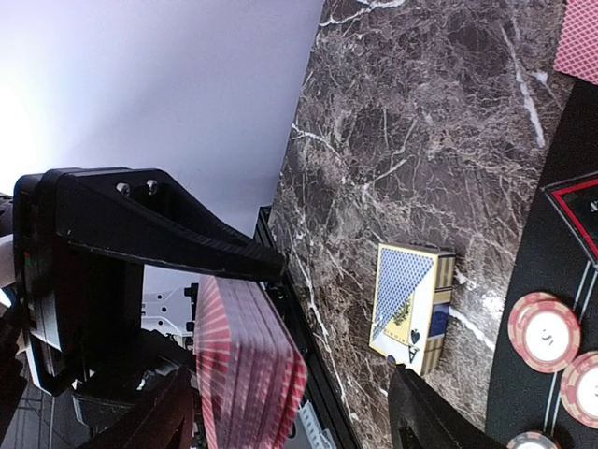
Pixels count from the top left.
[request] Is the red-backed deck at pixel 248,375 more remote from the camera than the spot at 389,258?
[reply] no
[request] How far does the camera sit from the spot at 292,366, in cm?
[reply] 7.1 centimeters
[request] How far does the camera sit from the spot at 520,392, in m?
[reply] 0.136 meters
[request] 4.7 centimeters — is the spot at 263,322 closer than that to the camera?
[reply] no
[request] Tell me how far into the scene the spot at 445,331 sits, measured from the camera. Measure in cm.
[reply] 20.3 centimeters
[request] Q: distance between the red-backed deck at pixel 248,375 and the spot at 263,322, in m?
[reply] 0.015 meters
